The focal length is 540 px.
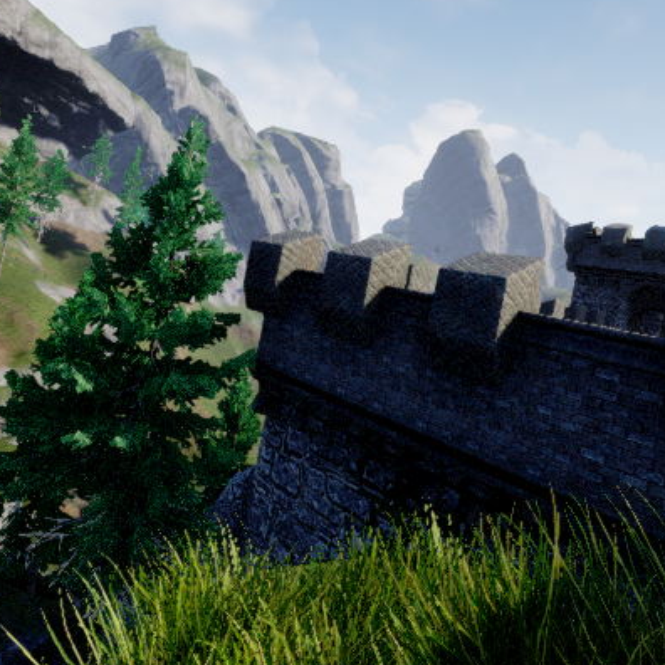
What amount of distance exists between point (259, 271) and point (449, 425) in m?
6.23

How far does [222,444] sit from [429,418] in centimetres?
1787

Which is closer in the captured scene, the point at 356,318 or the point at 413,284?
the point at 356,318

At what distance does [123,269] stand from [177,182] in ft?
7.96

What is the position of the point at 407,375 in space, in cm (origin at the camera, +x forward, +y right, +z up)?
(1072, 146, -78)

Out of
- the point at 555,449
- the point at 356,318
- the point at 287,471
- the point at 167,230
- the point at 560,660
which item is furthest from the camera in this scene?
the point at 287,471

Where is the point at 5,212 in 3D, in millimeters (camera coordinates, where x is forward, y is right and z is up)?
(52486, -32900, 12212)

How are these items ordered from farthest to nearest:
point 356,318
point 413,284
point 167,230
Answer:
point 413,284 > point 167,230 > point 356,318

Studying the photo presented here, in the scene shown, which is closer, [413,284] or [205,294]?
[205,294]

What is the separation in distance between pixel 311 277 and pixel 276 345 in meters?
2.00

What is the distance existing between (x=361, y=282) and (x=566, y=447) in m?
4.76

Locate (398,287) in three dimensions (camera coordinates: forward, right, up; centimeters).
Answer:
(1103, 136, 96)

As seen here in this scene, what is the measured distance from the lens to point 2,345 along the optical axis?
47.4m

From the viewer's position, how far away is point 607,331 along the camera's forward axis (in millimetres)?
8135

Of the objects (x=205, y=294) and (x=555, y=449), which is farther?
(x=205, y=294)

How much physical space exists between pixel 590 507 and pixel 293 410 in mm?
7386

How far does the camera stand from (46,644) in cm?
1413

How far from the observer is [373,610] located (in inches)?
140

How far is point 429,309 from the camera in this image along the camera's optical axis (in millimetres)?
10408

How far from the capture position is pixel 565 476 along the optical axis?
8.50 meters

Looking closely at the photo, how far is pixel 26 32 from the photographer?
70115 millimetres

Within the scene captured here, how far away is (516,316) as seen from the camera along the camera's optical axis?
30.0 ft

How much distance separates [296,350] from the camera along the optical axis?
43.1 ft
